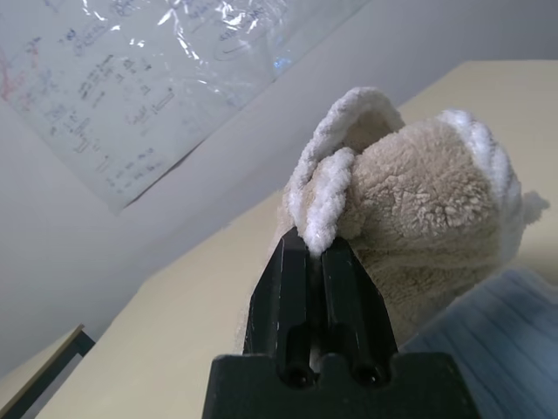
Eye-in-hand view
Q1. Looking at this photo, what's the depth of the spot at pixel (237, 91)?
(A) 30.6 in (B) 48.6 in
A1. (B)

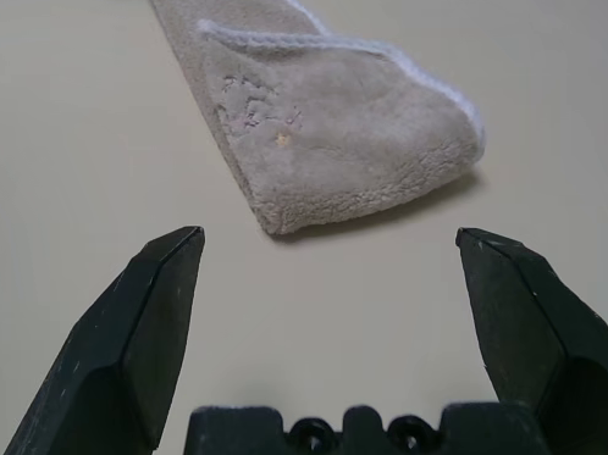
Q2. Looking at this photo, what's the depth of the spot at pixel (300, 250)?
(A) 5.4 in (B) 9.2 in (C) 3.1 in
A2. (B)

